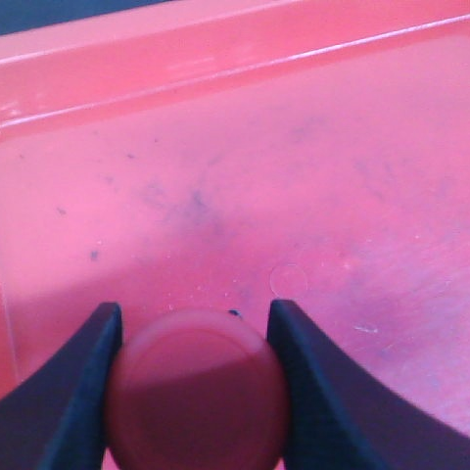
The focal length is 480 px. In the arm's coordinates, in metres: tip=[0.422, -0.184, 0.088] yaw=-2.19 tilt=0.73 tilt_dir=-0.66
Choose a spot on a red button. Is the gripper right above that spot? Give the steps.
Red button: pixel (197, 397)
Where the gripper would land: (200, 333)
Offset right in the image ≈ -0.002 m
Offset up in the image ≈ -0.014 m
Image right, in the arm's axes = (cos(yaw), sin(yaw)) = (cos(-2.19), sin(-2.19)) = (-0.580, -0.814)
Image up, in the arm's axes = (-sin(yaw), cos(yaw)) = (0.814, -0.580)
Move = offset right · image right + offset up · image up = -0.002 · (-0.580, -0.814) + (-0.014) · (0.814, -0.580) = (-0.010, 0.010) m
Goal = tip + move = (0.422, -0.184) + (-0.010, 0.010) = (0.412, -0.174) m
Distance to move = √((-0.010)² + 0.010²) = 0.014 m
Lined up (within 0.02 m)? 0.014 < 0.02, so yes
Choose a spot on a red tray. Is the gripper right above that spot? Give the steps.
Red tray: pixel (225, 154)
Where the gripper would land: (200, 333)
Offset right in the image ≈ 0.018 m
Offset up in the image ≈ 0.094 m
Image right, in the arm's axes = (cos(yaw), sin(yaw)) = (cos(-2.19), sin(-2.19)) = (-0.580, -0.814)
Image up, in the arm's axes = (-sin(yaw), cos(yaw)) = (0.814, -0.580)
Move = offset right · image right + offset up · image up = 0.018 · (-0.580, -0.814) + 0.094 · (0.814, -0.580) = (0.066, -0.069) m
Goal = tip + move = (0.422, -0.184) + (0.066, -0.069) = (0.488, -0.253) m
Distance to move = √(0.066² + (-0.069)²) = 0.095 m
Lined up (within 0.02 m)? 0.095 ≥ 0.02, so no
